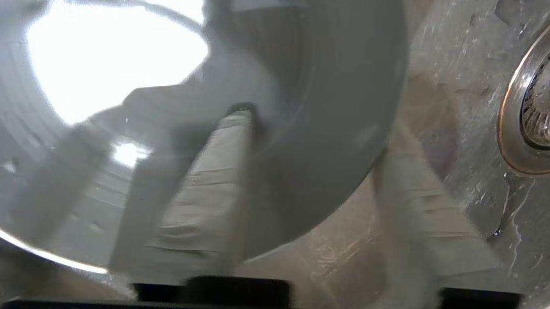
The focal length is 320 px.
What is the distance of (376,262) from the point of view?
0.682 feet

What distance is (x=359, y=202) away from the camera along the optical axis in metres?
0.182

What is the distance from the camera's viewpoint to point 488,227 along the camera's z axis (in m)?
0.219

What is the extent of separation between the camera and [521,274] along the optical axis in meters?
0.263

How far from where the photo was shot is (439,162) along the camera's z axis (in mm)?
181

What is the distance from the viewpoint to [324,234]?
0.185 metres

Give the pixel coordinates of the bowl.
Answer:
(333, 64)
